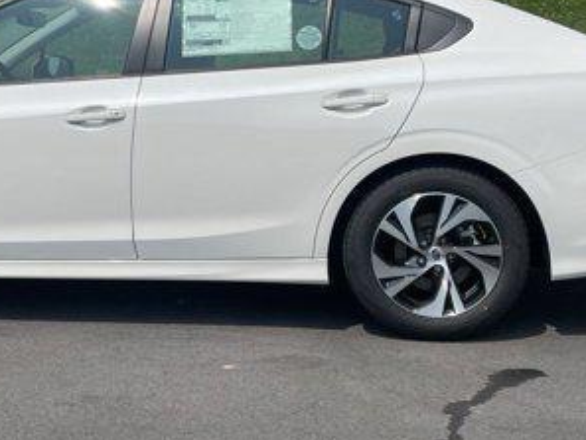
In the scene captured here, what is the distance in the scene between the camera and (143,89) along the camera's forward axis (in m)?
5.21

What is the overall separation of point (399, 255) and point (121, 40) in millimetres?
1532

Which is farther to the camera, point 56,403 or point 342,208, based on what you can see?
point 342,208

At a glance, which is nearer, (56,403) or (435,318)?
(56,403)

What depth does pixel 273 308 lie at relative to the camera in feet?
19.3

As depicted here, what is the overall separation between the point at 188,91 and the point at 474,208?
1.30 metres

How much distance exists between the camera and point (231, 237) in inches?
207

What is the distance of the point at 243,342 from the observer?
17.3 feet

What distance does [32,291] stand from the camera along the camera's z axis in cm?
618

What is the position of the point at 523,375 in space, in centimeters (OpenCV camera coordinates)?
(89, 60, 488)

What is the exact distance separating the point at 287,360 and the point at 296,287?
4.46 feet

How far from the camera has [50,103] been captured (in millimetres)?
5220

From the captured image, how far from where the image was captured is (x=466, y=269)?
17.2ft

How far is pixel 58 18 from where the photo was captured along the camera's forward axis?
17.7ft

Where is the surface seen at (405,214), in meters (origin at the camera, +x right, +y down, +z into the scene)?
(0.47, -0.03, 5.18)

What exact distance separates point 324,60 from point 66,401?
1845 millimetres

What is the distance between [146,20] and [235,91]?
1.77 ft

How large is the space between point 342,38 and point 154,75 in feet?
2.71

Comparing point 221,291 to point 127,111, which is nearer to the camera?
point 127,111

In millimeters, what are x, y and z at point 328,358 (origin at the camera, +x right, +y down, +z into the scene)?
(142, 565, 5052)

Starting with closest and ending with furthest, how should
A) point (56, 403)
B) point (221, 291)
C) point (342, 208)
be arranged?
point (56, 403) < point (342, 208) < point (221, 291)

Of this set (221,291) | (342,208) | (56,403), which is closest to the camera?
(56,403)

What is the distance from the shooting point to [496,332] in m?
5.49
